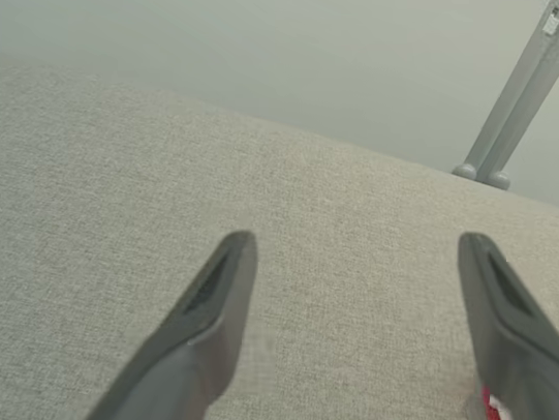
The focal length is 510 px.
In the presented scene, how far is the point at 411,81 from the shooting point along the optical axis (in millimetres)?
703

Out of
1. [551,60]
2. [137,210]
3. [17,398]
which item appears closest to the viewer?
[17,398]

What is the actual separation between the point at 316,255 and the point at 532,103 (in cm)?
53.8

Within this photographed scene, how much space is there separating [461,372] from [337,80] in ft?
1.728

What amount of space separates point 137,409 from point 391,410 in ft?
0.619

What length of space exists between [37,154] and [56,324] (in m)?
0.132

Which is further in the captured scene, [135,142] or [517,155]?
[517,155]

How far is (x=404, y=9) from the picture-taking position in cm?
64.3

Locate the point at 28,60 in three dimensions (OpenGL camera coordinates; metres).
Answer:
(-0.196, 0.118, -0.422)

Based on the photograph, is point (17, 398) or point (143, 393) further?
point (17, 398)

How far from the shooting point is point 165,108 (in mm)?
413

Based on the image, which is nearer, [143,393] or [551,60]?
[143,393]

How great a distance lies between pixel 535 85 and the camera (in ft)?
2.196

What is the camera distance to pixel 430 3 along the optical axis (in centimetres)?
63.5

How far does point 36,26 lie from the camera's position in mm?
697

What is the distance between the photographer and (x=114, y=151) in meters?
0.344

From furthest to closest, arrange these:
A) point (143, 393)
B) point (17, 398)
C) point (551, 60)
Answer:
1. point (551, 60)
2. point (17, 398)
3. point (143, 393)

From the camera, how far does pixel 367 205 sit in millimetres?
365

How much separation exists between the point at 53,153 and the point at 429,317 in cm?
24.8

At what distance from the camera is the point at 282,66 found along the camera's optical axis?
2.320ft

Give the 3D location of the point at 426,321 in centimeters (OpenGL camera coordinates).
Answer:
(8.5, -6.4, -28.3)

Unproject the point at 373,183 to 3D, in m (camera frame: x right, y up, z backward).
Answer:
(0.075, 0.021, -0.395)

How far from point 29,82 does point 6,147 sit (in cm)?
9.4
